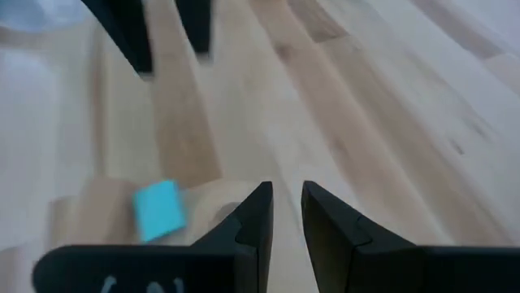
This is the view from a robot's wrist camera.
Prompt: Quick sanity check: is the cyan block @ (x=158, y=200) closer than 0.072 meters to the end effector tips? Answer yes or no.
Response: no

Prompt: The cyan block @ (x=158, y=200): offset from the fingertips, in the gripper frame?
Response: 0.080 meters to the left / 0.038 meters down / 0.054 meters forward

